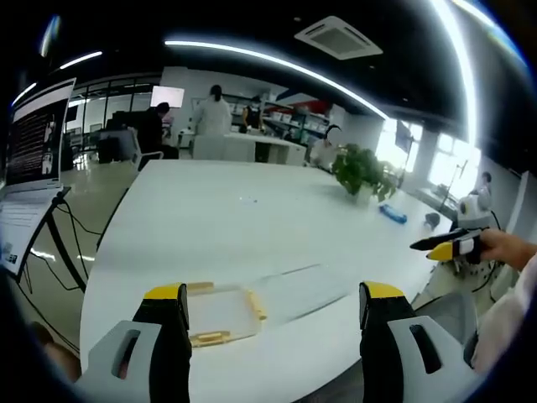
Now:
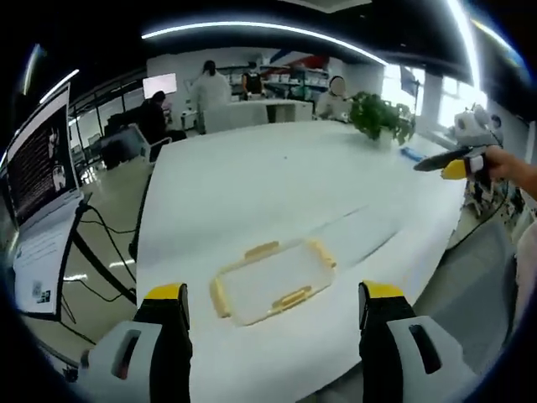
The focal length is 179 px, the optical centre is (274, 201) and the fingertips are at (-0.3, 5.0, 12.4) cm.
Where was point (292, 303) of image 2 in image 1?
[209, 342]
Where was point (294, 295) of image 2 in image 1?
[210, 335]
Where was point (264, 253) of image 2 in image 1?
[197, 290]
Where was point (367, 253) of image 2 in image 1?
[305, 311]
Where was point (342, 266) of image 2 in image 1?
[274, 320]
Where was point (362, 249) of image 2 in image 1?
[300, 307]
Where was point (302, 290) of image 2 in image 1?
[219, 333]
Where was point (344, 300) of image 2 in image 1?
[267, 351]
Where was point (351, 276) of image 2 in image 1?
[279, 332]
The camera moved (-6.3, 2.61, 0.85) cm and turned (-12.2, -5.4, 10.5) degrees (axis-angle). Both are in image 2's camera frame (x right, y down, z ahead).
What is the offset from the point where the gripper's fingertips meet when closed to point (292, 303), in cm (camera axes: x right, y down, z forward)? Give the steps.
Match in image 1: (209, 342)
Lens distortion: too large to triangulate
Depth ≈ 22.0 cm
Right of the camera ≈ 2.5 cm
Down from the camera ≈ 14.2 cm
From the fingertips = (right, down, depth) - fingertips = (2.5, 14.2, 22.0) - (-0.3, 5.0, 12.4) = (2.8, 9.2, 9.6) cm
Between the fingers? no
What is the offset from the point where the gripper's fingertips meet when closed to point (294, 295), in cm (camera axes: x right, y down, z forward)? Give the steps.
Match in image 1: (210, 335)
Lens distortion: too large to triangulate
Depth ≈ 21.5 cm
Right of the camera ≈ 2.7 cm
Down from the camera ≈ 12.5 cm
From the fingertips = (right, down, depth) - fingertips = (2.7, 12.5, 21.5) - (-0.3, 5.0, 12.4) = (3.0, 7.5, 9.1) cm
Between the fingers? no
